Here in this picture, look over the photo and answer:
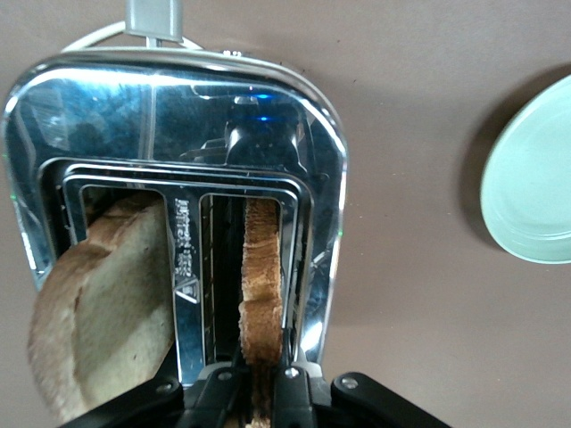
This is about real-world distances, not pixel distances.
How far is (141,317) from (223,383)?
88 millimetres

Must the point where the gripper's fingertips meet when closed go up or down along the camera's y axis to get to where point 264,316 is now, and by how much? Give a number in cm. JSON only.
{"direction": "up", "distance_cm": 2.3}

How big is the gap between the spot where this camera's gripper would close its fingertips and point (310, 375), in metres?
0.045

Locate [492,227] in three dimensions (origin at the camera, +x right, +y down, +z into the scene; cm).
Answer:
(20.6, 1.0, 34.7)

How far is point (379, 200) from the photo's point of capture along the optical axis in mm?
353

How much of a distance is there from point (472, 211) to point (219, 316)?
0.293 metres

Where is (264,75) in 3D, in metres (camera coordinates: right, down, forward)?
(-0.009, -0.055, 0.132)

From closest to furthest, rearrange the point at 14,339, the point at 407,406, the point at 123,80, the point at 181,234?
the point at 407,406
the point at 123,80
the point at 181,234
the point at 14,339

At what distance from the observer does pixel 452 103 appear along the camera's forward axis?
314mm

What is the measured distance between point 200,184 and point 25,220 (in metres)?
0.084

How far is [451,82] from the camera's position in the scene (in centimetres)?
30.6

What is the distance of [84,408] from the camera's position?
143mm

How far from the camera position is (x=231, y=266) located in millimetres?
196

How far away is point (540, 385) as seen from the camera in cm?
48.3

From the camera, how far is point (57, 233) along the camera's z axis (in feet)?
0.521

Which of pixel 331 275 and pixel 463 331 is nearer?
pixel 331 275

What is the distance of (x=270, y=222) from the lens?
0.162 m

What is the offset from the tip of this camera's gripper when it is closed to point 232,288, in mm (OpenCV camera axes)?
(-22, -21, 38)

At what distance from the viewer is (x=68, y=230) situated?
16.0cm

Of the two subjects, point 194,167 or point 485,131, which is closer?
point 194,167

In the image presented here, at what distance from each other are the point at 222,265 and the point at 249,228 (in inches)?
1.44

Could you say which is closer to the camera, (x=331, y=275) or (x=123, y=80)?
(x=123, y=80)

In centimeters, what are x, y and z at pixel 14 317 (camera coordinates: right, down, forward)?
(-32.6, 11.9, 40.9)

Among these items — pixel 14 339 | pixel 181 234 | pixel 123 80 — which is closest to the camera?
pixel 123 80

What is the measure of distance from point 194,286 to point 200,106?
0.287ft

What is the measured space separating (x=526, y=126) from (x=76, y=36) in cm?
39.7

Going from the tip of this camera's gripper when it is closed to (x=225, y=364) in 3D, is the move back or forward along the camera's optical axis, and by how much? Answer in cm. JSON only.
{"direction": "back", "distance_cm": 3.0}
